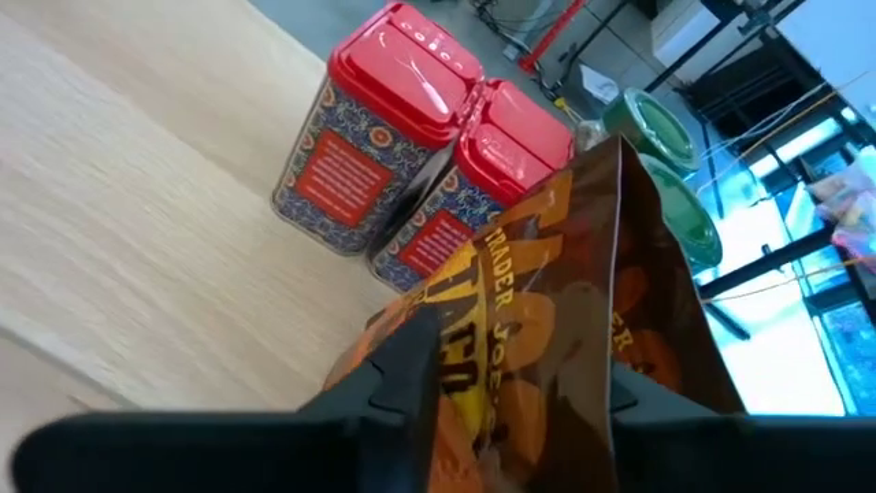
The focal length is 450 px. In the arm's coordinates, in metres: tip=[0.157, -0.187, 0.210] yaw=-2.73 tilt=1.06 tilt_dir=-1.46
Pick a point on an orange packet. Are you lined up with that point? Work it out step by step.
Orange packet: pixel (575, 274)
Spot straight below the gripper: (480, 320)
Gap right in the picture ≈ -0.005 m (measured in the arm's xy plane; from this camera angle, the point appears right of the landing spot)
Gap up in the picture ≈ -0.009 m (measured in the arm's xy plane; from this camera angle, the point appears above the landing spot)
Picture right, in the arm's axes = (cos(yaw), sin(yaw)) = (cos(-2.73), sin(-2.73)) = (-0.916, -0.400)
Picture up, in the arm's axes = (-sin(yaw), cos(yaw)) = (0.400, -0.916)
Move = gap right * picture right + gap up * picture up = -0.005 * (-0.916, -0.400) + (-0.009) * (0.400, -0.916) = (0.001, 0.010) m
Target = tip + move = (0.157, -0.187) + (0.001, 0.010) = (0.158, -0.177) m
Distance to move = sqrt(0.001^2 + 0.010^2) = 0.010 m
Lined up (within 0.02 m)? 0.010 < 0.02, so yes
